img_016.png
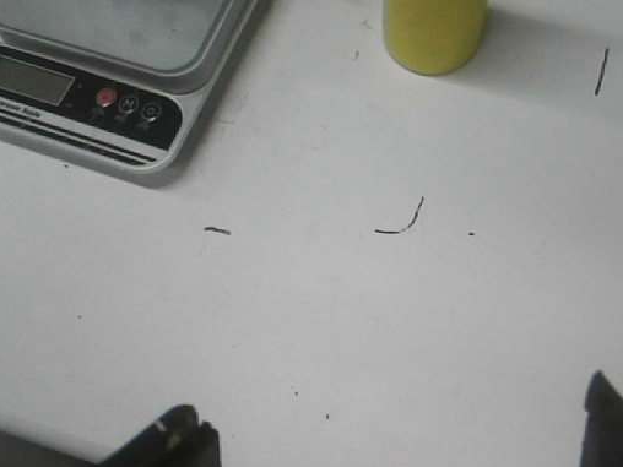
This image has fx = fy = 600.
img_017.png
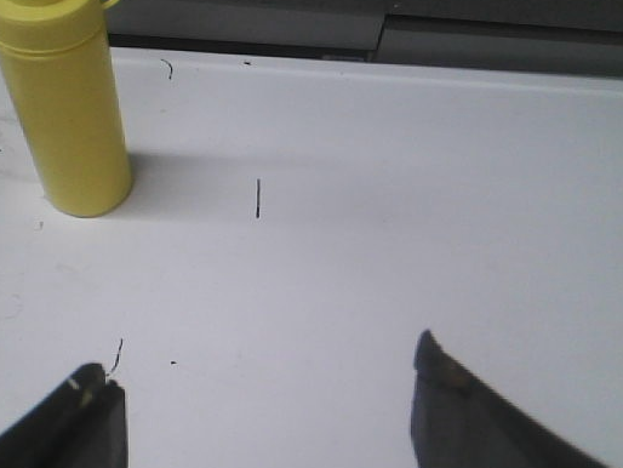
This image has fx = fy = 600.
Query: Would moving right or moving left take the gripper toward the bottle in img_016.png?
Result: right
